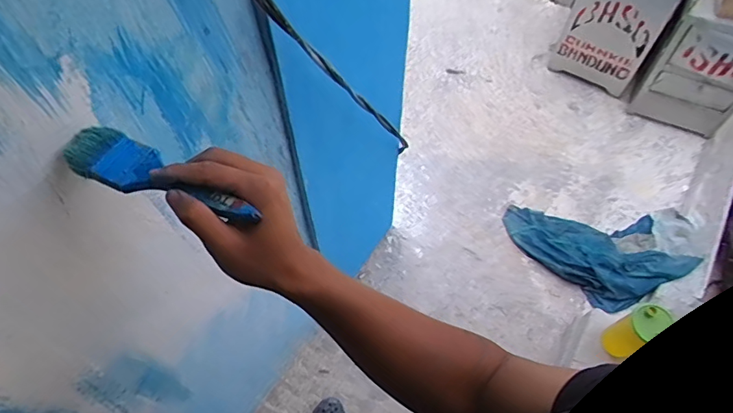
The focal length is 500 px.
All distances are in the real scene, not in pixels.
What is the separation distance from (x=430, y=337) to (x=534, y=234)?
3.995ft

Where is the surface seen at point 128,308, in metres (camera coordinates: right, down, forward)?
(-0.292, 0.126, 0.615)

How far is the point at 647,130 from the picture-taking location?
1.716m

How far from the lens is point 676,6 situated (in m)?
1.453

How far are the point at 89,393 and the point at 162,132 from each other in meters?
0.357

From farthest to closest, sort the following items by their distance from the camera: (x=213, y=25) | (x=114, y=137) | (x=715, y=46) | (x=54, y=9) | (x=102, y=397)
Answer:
(x=715, y=46) → (x=102, y=397) → (x=213, y=25) → (x=114, y=137) → (x=54, y=9)

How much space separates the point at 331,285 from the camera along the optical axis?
0.439m

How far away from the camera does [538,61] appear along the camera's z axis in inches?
74.58

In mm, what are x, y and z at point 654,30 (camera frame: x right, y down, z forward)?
(877, -537, 1525)

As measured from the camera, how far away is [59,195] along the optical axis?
0.437 metres

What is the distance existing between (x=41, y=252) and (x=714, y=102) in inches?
70.00

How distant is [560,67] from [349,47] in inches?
45.99

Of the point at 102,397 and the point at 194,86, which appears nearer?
the point at 194,86

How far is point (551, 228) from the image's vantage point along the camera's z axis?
1.595 metres

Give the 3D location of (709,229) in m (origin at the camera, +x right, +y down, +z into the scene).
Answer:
(1.049, 0.070, 1.528)

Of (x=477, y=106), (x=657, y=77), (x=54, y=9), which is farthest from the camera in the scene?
(x=477, y=106)

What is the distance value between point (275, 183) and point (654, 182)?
162.1 centimetres

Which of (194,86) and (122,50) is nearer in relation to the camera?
(122,50)

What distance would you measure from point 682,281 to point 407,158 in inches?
35.89

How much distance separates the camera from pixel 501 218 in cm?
162.7

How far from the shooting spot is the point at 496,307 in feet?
4.969

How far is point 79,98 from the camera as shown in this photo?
0.409 m

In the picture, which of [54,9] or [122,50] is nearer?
[54,9]
